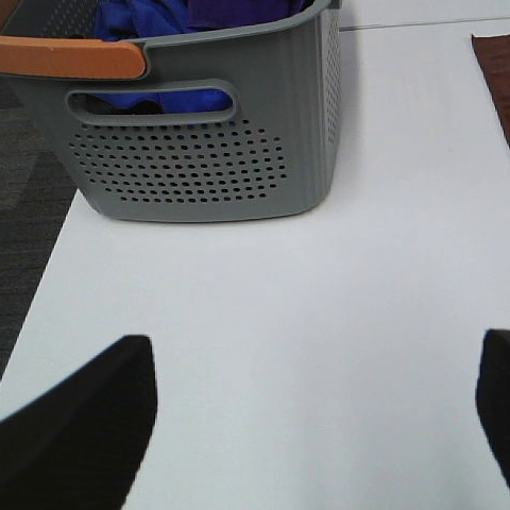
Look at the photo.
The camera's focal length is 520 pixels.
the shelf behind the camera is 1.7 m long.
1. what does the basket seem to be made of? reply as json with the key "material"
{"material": "plastic"}
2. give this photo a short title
laundry basket on a white table
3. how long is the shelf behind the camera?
the shelf behind the camera is 1.7 m long.
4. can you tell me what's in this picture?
a grey basket with holes in its side and blue and purple cloth inside sits on a white surface, with dark gripper fingers at the bottom edges.
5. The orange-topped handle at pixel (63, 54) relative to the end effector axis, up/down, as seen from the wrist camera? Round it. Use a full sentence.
In the gripper frame, the vertical correction needed to align with the orange-topped handle at pixel (63, 54) is 6 cm up.
